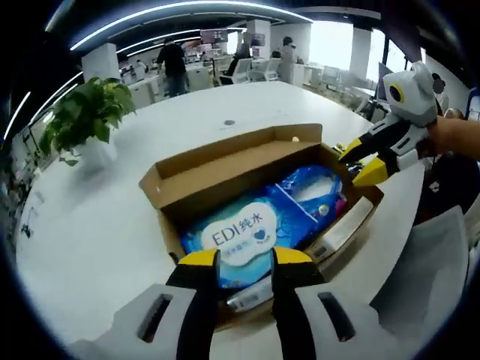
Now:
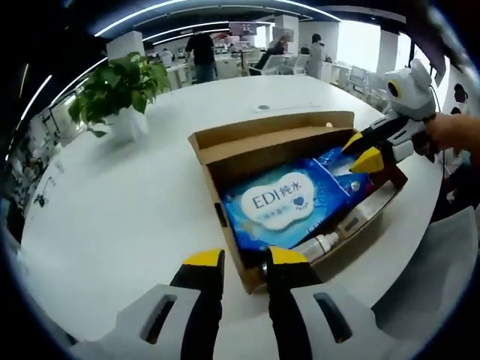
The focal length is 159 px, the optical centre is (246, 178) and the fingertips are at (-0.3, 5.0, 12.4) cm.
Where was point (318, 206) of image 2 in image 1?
[282, 237]
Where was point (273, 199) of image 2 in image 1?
[233, 235]
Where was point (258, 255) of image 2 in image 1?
[223, 291]
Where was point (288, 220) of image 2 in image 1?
[249, 256]
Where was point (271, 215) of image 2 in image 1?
[231, 252]
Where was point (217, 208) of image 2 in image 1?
[173, 257]
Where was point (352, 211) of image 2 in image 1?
[321, 236]
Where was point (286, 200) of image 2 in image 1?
[247, 235]
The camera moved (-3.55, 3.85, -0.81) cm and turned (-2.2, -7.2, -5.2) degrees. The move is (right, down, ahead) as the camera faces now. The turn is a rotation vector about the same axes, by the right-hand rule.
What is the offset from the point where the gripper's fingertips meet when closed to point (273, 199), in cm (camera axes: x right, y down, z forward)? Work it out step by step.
In image 1: (233, 235)
Lens distortion: too large to triangulate
Estimated depth ~ 21.5 cm
Right of the camera ~ 3.8 cm
Down from the camera ~ 2.9 cm
From the fingertips = (right, down, depth) - fingertips = (3.8, 2.9, 21.5) - (-0.3, 5.0, 12.4) = (4.1, -2.1, 9.1) cm
Between the fingers? no
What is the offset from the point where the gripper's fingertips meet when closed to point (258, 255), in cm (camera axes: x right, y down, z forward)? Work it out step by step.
In image 1: (223, 291)
Lens distortion: too large to triangulate
Estimated depth ~ 17.8 cm
Right of the camera ~ 1.5 cm
Down from the camera ~ 9.4 cm
From the fingertips = (right, down, depth) - fingertips = (1.5, 9.4, 17.8) - (-0.3, 5.0, 12.4) = (1.8, 4.4, 5.4) cm
Between the fingers? no
